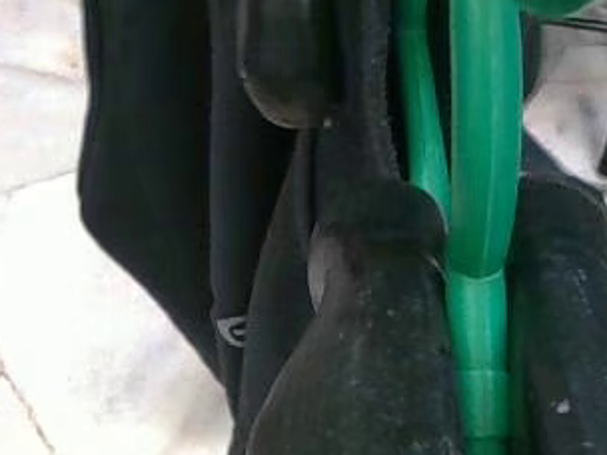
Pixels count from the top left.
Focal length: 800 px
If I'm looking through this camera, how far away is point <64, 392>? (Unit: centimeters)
87
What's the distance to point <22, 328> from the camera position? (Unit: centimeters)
91
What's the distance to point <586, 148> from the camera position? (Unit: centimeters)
101
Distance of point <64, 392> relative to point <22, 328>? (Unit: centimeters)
9
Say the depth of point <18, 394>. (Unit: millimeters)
872
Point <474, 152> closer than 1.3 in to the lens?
no
